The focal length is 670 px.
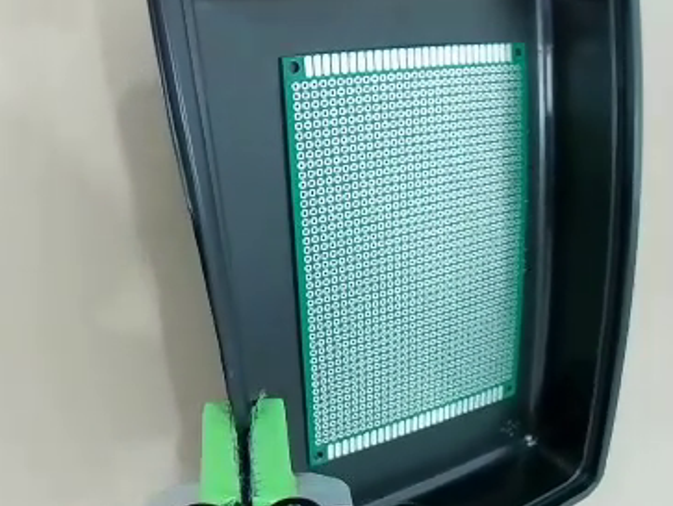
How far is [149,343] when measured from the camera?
0.171 metres

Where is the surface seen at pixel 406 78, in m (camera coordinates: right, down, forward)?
(0.019, -0.045, 0.169)

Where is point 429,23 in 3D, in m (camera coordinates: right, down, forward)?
(0.025, -0.059, 0.167)

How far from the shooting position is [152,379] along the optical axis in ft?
0.572

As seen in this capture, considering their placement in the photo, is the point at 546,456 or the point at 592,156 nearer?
the point at 592,156

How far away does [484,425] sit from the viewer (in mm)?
217

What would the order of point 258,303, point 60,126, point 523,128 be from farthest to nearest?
point 523,128 → point 258,303 → point 60,126

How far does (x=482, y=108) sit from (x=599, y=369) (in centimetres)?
9.1

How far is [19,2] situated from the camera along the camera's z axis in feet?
0.444

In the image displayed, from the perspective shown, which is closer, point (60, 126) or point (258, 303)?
point (60, 126)

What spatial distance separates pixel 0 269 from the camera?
150mm

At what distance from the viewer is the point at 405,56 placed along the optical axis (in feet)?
0.546

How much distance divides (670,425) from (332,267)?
20.7 cm

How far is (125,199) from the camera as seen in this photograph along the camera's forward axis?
0.158m

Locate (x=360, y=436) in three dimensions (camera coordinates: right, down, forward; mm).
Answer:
(8, 54, 195)

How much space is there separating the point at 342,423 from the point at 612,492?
16.4cm

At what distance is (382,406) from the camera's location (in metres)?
0.195

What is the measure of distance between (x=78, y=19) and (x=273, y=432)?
0.104 meters

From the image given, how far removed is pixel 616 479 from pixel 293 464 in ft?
0.560

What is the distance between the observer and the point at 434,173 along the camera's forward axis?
180 mm

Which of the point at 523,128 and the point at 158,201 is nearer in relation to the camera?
the point at 158,201

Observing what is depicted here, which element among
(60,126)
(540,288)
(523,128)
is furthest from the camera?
(540,288)

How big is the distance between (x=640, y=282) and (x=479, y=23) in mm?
128
